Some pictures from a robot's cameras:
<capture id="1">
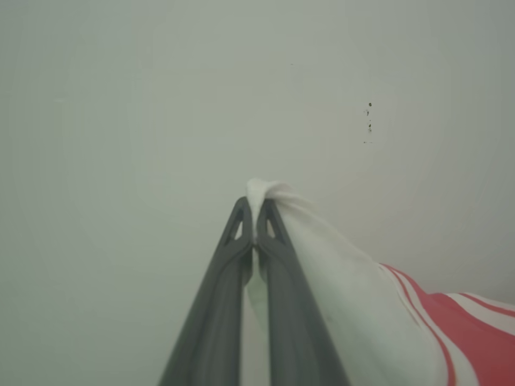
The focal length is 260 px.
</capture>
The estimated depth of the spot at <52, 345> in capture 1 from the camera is 41.7 cm.
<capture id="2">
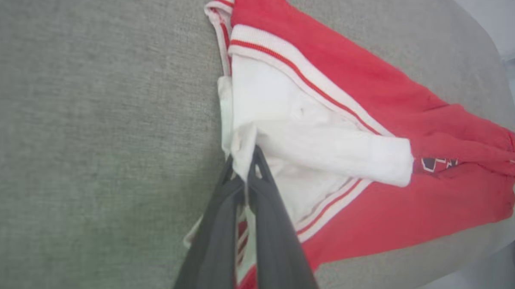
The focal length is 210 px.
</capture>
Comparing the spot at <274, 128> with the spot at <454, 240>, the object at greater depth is the spot at <454, 240>.
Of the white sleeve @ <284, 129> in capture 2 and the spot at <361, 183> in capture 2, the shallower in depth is the white sleeve @ <284, 129> in capture 2.
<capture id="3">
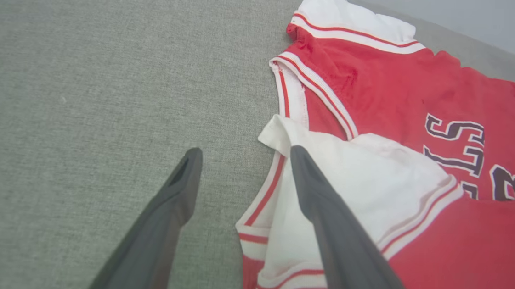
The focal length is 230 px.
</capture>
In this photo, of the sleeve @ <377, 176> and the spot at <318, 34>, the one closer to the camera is the sleeve @ <377, 176>.
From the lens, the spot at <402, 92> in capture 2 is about 18.8 cm away.
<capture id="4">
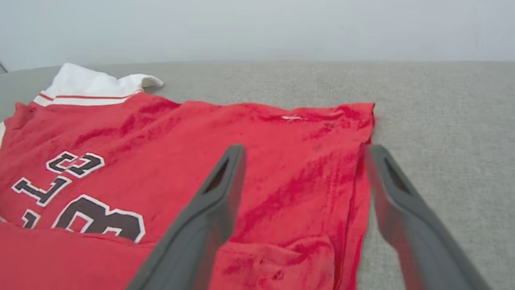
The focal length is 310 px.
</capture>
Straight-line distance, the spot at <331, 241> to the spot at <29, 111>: 40.2 cm.
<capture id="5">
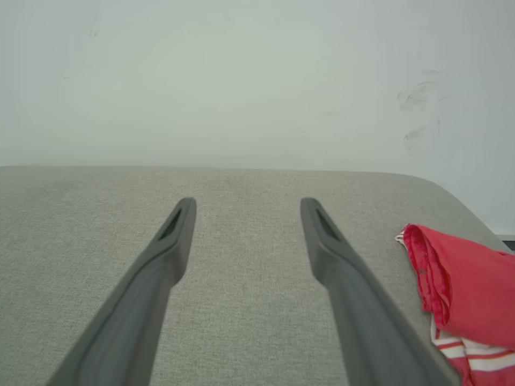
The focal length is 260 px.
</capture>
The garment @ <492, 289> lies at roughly 24.5 cm from the camera.
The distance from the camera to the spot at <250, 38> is 55.6 cm.
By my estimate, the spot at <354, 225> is 36.3 cm from the camera.
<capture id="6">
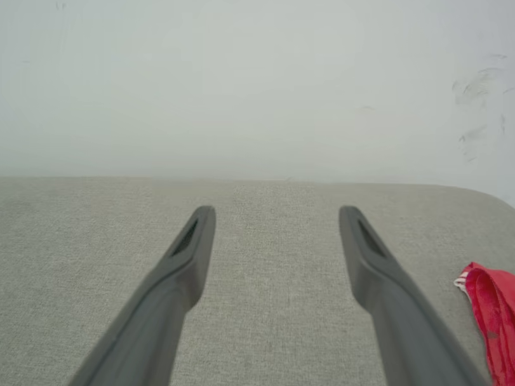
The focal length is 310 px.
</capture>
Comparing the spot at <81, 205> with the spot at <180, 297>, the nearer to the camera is the spot at <180, 297>.
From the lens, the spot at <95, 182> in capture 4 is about 27.4 cm away.
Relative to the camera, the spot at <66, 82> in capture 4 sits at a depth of 41.0 cm.
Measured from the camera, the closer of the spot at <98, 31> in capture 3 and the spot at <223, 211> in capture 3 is the spot at <223, 211> in capture 3.
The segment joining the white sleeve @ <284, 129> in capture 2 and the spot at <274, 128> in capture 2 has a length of 0.6 cm.
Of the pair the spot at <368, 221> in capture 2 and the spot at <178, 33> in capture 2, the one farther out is the spot at <368, 221> in capture 2.
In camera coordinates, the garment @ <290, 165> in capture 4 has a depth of 23.8 cm.
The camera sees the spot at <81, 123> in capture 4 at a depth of 34.9 cm.
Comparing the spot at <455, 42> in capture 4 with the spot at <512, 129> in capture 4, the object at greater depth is the spot at <455, 42> in capture 4.
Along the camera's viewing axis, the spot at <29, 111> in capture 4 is 40.0 cm out.
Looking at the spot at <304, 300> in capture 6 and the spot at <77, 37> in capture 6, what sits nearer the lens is the spot at <304, 300> in capture 6.
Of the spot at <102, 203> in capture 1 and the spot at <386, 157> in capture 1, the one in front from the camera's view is the spot at <386, 157> in capture 1.
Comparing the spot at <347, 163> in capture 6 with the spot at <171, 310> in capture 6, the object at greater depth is the spot at <347, 163> in capture 6.
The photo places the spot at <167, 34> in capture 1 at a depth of 38.0 cm.
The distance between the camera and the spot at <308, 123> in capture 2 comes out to 13.6 cm.
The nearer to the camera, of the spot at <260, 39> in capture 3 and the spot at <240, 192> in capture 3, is the spot at <240, 192> in capture 3.
